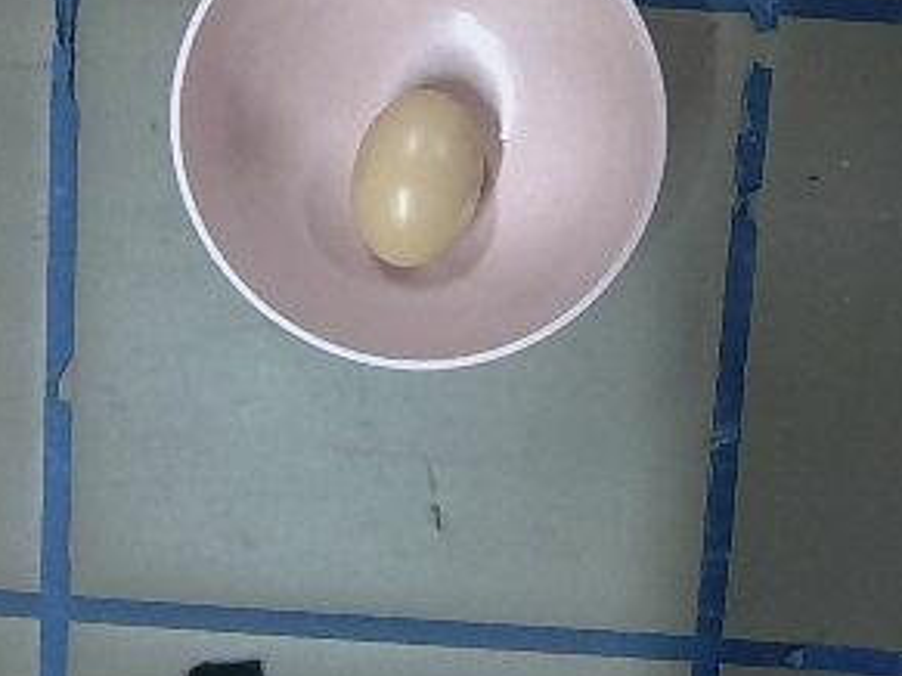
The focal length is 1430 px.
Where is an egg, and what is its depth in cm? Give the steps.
Location: (423, 159)
Edge pixels: (390, 261), (446, 93)
Span in pixels = √((446 - 390)² + (261 - 93)²) = 177 px
True span ≈ 5.8 cm
Distance = focal length × true span / span in pixels = 1430 × 5.8 / 177 = 46.9 cm
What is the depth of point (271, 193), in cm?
47.5
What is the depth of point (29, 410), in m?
0.515
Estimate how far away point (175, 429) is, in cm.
51.6
